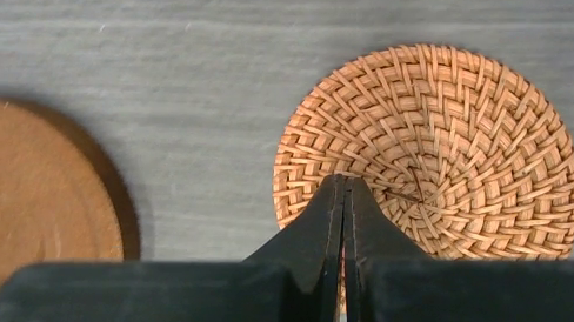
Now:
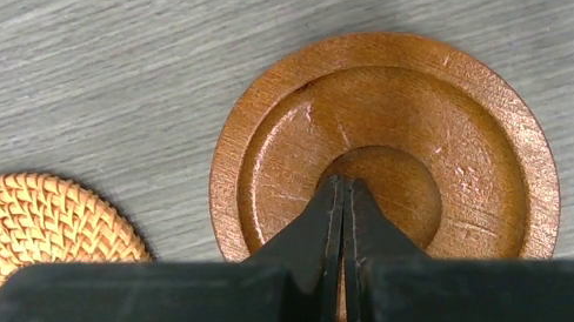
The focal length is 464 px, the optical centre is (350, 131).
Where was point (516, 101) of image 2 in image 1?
moved
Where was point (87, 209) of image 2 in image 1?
hidden
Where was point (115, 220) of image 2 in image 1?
hidden
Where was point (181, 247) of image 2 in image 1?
hidden
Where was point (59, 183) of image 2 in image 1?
hidden
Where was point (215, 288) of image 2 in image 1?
on the gripper
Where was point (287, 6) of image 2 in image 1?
out of view
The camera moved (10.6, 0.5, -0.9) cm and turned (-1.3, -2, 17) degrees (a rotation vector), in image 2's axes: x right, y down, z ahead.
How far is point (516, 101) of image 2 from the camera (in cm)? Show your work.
Match in image 1: it moved, so can't triangulate
Depth by eye ≈ 13.2 cm
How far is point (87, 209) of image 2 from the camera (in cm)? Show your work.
Match in image 1: hidden, so can't triangulate
Depth by eye ≈ 16.7 cm
